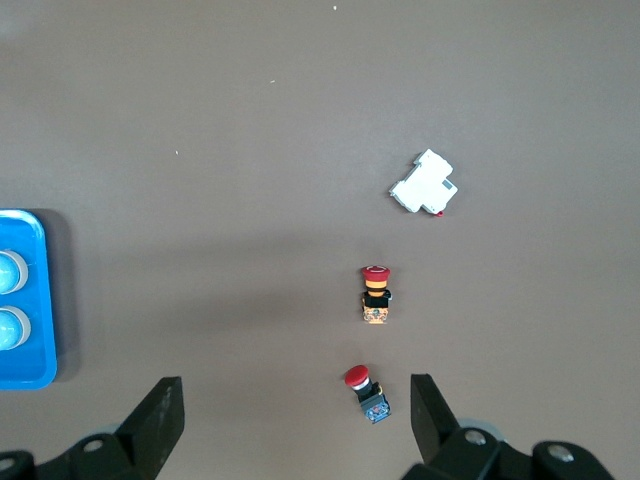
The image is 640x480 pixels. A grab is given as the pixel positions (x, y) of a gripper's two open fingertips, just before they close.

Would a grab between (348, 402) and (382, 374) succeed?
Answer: Yes

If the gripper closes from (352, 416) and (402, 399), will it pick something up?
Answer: Yes

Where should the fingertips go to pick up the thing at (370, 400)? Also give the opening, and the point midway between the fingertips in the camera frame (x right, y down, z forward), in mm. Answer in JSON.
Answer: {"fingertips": [[351, 399], [385, 381]], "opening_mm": 58, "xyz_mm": [69, 222, 576]}

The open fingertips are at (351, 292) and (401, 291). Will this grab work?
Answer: Yes

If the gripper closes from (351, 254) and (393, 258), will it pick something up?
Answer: No

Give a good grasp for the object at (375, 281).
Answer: [[356, 293], [396, 292]]

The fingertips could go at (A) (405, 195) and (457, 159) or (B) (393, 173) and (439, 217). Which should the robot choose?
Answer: B

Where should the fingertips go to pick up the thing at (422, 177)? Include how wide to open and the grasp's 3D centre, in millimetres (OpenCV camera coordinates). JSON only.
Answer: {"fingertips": [[401, 167], [447, 208]], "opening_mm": 86, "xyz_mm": [142, -74, 536]}

